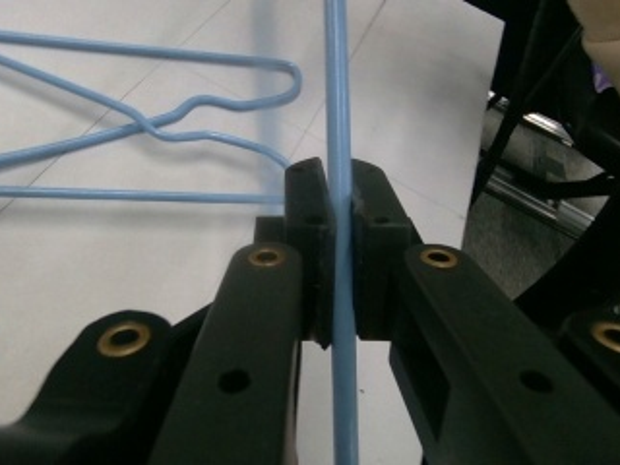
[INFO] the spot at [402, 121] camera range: 11.0 inches
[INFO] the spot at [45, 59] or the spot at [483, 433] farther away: the spot at [45, 59]
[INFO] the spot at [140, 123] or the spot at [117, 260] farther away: the spot at [140, 123]
